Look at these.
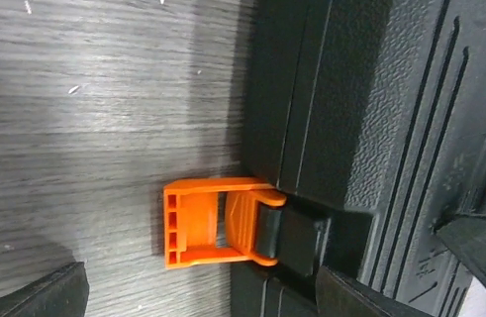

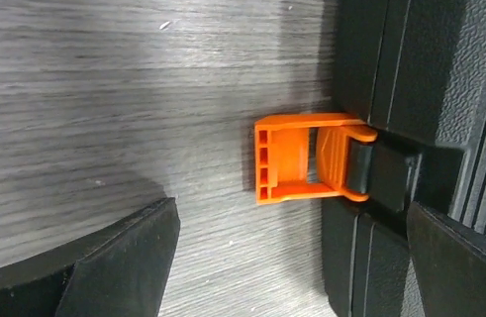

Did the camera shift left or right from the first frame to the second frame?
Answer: left
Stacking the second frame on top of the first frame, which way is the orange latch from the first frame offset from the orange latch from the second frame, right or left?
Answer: left
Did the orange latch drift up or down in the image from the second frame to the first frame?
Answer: down
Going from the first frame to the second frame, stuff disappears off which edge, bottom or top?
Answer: top
